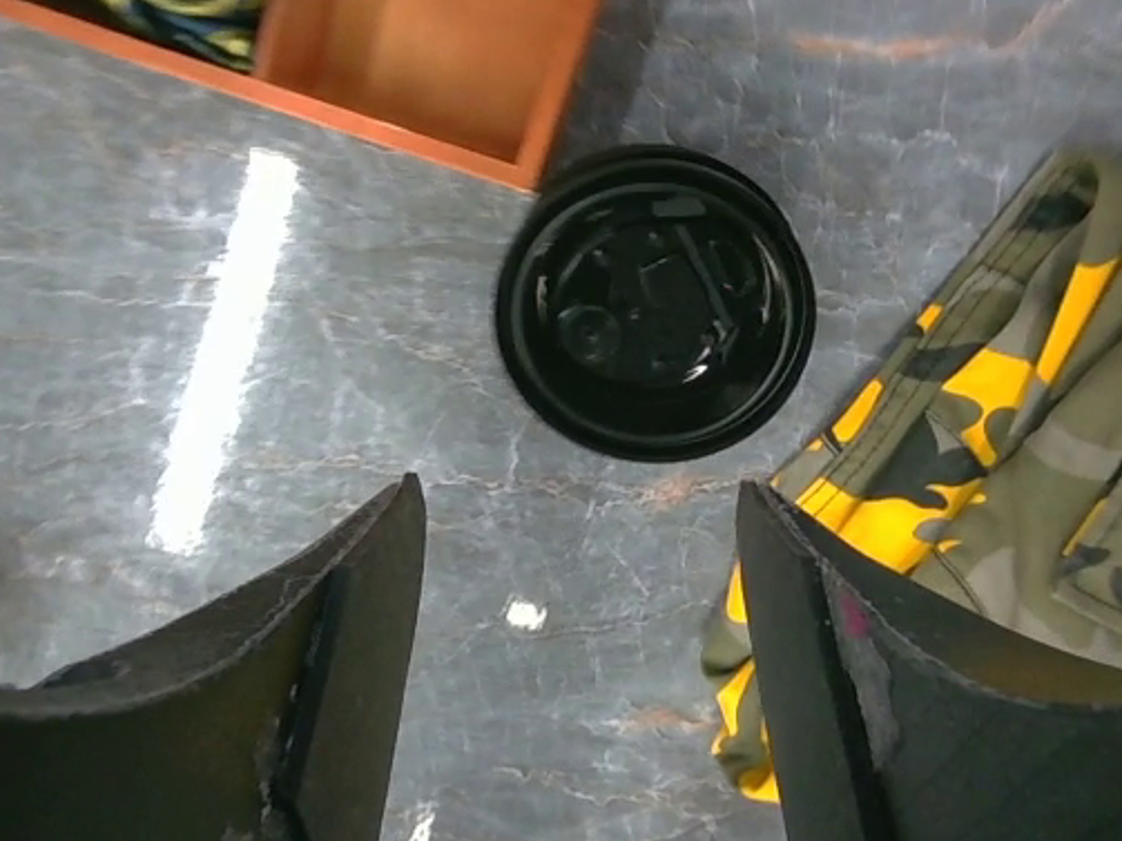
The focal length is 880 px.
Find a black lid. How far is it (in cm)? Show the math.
Position in the image: (656, 288)
Edge pixels: (517, 236), (797, 376)
Span in pixels = √((797 - 517)² + (376 - 236)²) = 313 px
Actual span ≈ 8.8 cm
Depth = focal length × actual span / span in pixels = 880 × 8.8 / 313 = 24.7 cm
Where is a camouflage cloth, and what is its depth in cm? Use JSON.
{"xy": [1074, 447], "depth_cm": 29.4}
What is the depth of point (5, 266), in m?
0.323
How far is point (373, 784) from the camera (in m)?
0.113
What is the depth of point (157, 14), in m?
0.255
